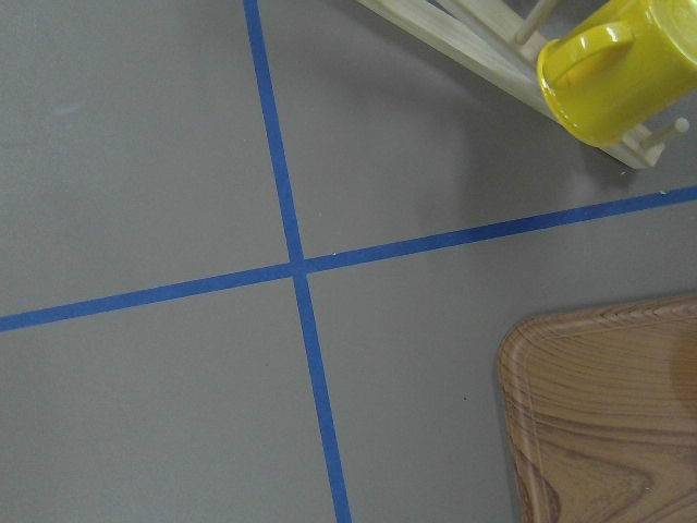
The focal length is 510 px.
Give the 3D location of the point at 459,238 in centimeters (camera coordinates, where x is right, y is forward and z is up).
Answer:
(7.8, 35.9, 1.8)

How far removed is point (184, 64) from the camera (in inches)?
14.38

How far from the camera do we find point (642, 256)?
1.177 ft

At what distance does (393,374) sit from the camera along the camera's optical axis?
0.353 meters

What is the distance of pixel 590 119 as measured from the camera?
29.0 centimetres

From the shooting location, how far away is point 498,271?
35.7cm

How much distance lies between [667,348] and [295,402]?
0.255 metres

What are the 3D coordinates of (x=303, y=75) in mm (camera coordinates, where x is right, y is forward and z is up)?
(-33, 365, 136)

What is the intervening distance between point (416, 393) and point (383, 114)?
0.653 ft

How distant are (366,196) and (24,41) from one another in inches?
10.78

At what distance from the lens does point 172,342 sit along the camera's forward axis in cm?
35.3

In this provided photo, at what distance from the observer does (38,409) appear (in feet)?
1.148

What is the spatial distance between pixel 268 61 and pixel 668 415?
37.0cm

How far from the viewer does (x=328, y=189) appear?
1.183 ft

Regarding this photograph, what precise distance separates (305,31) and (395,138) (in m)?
0.103

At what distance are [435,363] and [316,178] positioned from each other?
0.155 m

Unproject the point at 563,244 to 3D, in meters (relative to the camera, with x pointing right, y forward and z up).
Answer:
(0.153, 0.359, 0.013)

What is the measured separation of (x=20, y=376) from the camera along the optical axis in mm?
351
